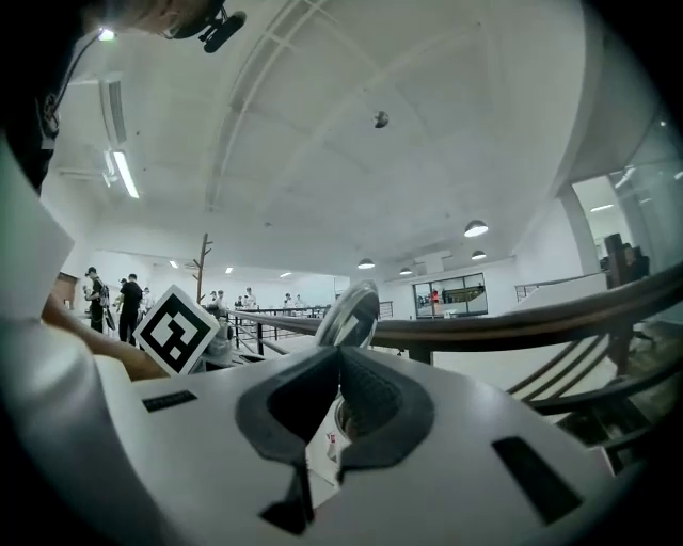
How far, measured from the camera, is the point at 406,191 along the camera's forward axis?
129.27 inches

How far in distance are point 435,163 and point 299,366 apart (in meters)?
3.702

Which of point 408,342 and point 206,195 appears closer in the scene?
point 408,342

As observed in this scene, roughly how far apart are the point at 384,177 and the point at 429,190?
110.4 centimetres

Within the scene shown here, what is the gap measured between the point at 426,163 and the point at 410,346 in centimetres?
344.5

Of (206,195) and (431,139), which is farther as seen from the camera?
(206,195)

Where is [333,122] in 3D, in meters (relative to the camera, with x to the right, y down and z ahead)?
(-0.148, -2.247, 1.918)

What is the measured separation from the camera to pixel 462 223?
13.063 ft

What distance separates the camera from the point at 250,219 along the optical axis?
3.642 meters

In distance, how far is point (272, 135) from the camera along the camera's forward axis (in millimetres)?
1981

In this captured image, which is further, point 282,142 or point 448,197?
point 448,197

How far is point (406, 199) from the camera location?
138.54 inches

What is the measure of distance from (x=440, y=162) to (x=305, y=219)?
11.100 feet

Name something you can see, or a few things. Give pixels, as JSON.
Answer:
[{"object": "lid", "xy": [351, 314]}]

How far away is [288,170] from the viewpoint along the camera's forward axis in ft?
8.890

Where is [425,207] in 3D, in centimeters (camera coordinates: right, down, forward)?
(207.5, -159.6, 366.2)

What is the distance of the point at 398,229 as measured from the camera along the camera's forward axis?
4.634 metres

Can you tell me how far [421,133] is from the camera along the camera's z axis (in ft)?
6.656
